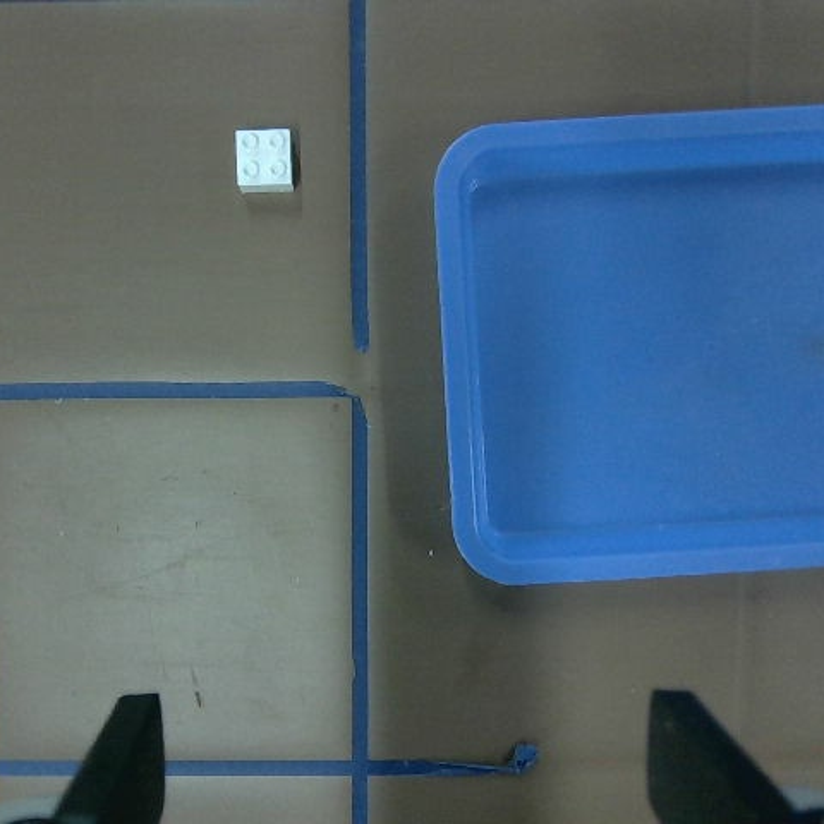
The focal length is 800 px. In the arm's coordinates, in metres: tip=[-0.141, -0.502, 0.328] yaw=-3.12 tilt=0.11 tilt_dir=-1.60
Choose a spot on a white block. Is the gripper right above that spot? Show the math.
White block: at (265, 150)
Going straight down, the gripper lands at: (370, 503)
Gap right in the image: about -0.058 m
Gap up in the image: about 0.212 m
Image right, in the arm's axes = (cos(yaw), sin(yaw)) = (cos(-3.12), sin(-3.12)) = (-1.000, -0.022)
Image up, in the arm's axes = (-sin(yaw), cos(yaw)) = (0.022, -1.000)
Move = gap right * image right + gap up * image up = -0.058 * (-1.000, -0.022) + 0.212 * (0.022, -1.000) = (0.063, -0.211) m
New position = tip + move = (-0.141, -0.502) + (0.063, -0.211) = (-0.078, -0.713) m
Length of the move = sqrt(0.063^2 + (-0.211)^2) = 0.220 m
Lined up (within 0.02 m)? 0.220 >= 0.02, so no
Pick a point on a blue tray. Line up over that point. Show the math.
Blue tray: at (665, 284)
Going straight down, the gripper lands at: (370, 503)
Gap right in the image: about 0.183 m
Gap up in the image: about 0.132 m
Image right, in the arm's axes = (cos(yaw), sin(yaw)) = (cos(-3.12), sin(-3.12)) = (-1.000, -0.022)
Image up, in the arm's axes = (-sin(yaw), cos(yaw)) = (0.022, -1.000)
Move = gap right * image right + gap up * image up = 0.183 * (-1.000, -0.022) + 0.132 * (0.022, -1.000) = (-0.180, -0.136) m
New position = tip + move = (-0.141, -0.502) + (-0.180, -0.136) = (-0.321, -0.638) m
Length of the move = sqrt((-0.180)^2 + (-0.136)^2) = 0.226 m
Lined up before moving (within 0.02 m)? 0.226 >= 0.02, so no
